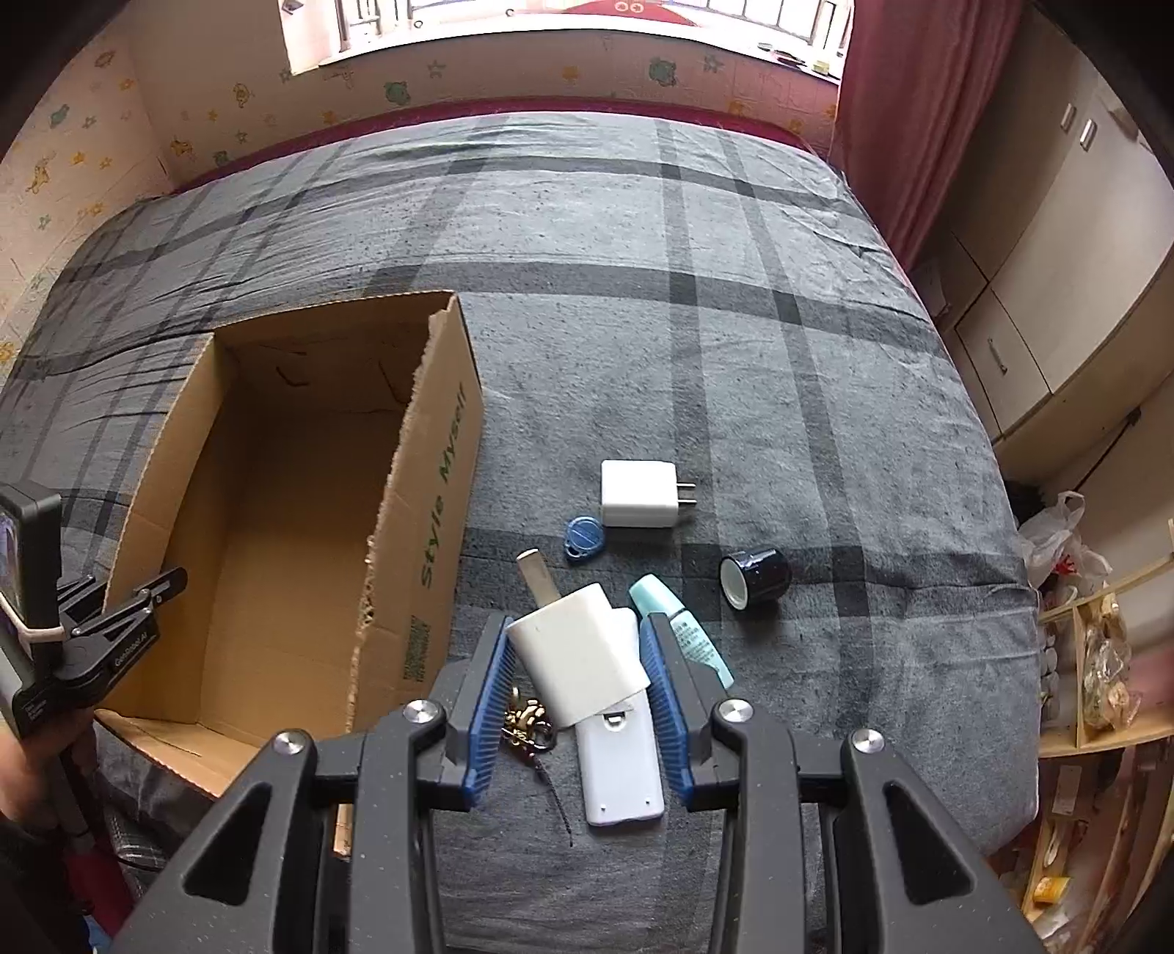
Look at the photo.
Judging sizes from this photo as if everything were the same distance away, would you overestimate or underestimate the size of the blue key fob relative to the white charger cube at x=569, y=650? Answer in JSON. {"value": "underestimate"}
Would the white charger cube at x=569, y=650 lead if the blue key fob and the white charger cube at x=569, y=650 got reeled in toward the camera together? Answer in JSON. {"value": "yes"}
